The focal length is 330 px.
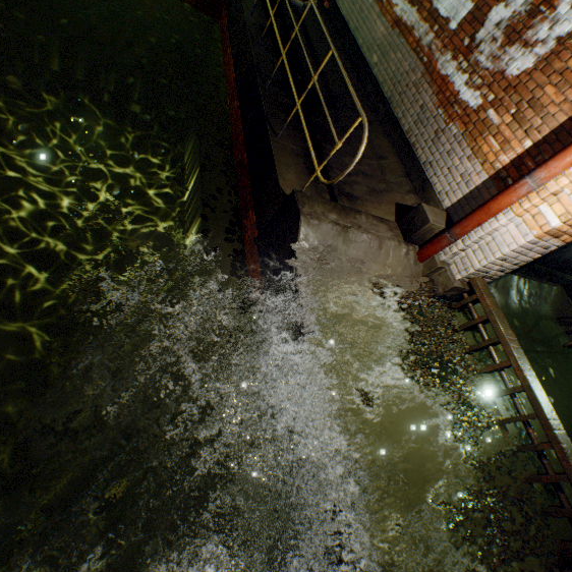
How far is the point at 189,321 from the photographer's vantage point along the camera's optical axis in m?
6.91

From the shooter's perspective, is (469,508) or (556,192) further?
(556,192)

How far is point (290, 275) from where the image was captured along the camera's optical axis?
3.55 m

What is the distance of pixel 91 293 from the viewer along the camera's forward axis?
7.13 meters

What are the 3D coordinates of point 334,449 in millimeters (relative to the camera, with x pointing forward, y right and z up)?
(3248, 467, -1583)

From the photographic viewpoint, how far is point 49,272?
6909mm

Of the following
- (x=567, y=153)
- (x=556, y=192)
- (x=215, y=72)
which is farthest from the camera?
(x=215, y=72)

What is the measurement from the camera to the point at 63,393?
20.0ft

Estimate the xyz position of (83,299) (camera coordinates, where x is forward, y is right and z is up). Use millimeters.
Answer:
(7017, -4393, -287)

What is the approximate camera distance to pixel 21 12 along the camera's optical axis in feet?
24.2

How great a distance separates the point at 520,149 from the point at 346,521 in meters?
4.47

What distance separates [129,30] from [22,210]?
530 cm

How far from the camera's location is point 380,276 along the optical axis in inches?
164

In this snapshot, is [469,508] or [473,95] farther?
[473,95]

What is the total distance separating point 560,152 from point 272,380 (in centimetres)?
398

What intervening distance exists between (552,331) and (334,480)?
5932 millimetres

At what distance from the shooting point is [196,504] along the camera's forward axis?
570cm

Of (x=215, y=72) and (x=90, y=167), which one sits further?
(x=90, y=167)

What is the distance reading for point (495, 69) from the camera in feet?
14.0

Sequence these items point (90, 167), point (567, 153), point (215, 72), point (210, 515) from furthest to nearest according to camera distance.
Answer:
point (90, 167), point (215, 72), point (210, 515), point (567, 153)

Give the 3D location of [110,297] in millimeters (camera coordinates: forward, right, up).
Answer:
(7242, -3936, -250)

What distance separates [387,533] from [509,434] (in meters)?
2.20

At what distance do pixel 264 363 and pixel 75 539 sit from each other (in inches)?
175
